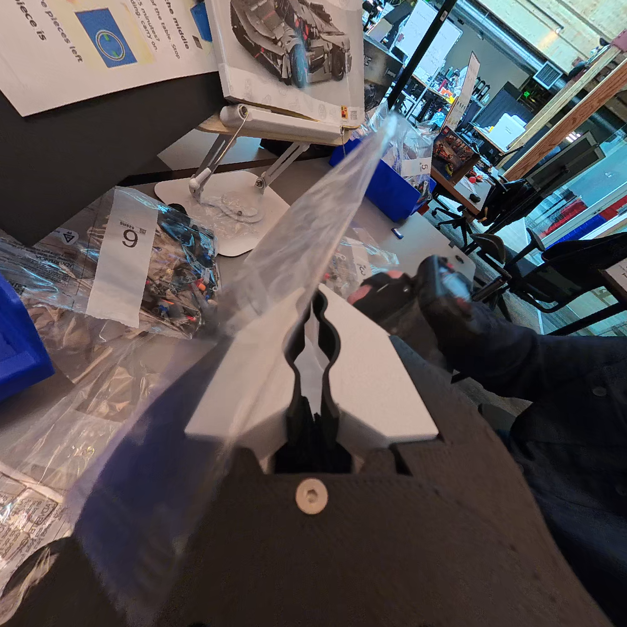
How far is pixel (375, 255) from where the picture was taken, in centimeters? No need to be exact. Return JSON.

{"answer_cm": 60}

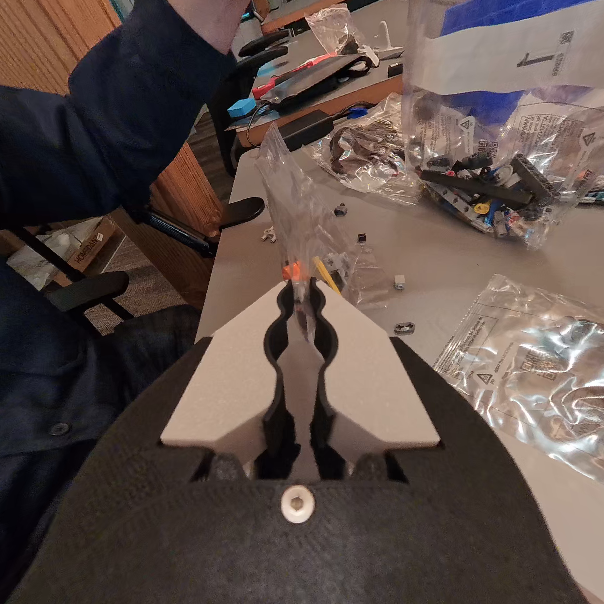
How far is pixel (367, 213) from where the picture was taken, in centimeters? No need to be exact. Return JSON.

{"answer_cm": 34}

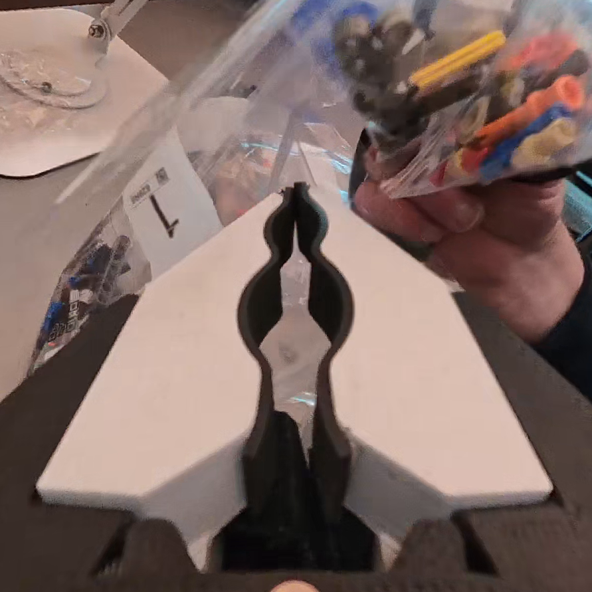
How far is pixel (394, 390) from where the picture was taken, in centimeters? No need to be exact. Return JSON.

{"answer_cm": 8}

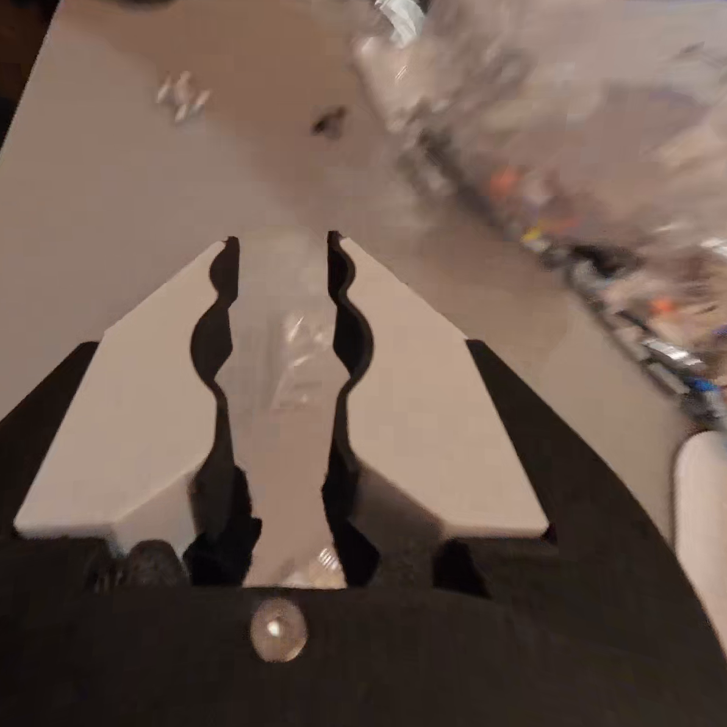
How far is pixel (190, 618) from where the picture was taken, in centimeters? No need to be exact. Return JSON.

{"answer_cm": 5}

